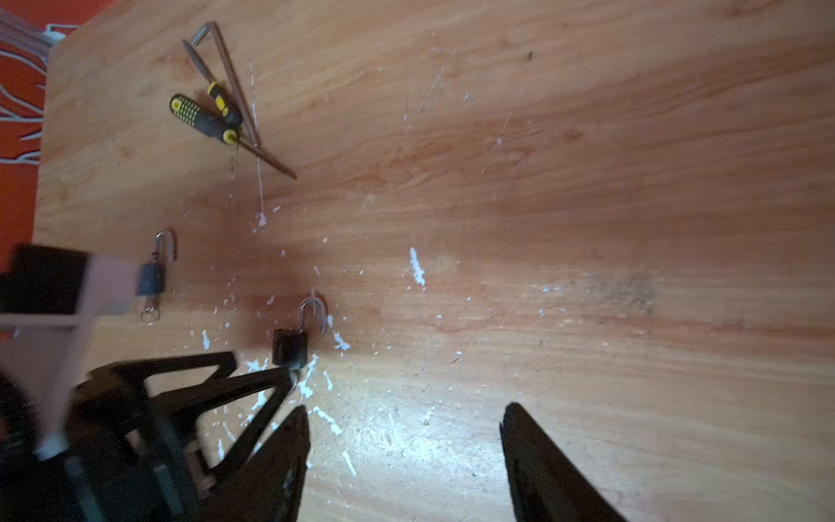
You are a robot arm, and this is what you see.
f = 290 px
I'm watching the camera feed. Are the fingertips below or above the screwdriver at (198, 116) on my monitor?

Below

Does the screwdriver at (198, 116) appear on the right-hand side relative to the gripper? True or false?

False

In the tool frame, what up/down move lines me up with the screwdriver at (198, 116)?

Up 6.8 centimetres

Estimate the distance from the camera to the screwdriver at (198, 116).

31.3 centimetres

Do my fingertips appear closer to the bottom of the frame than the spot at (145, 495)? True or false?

False

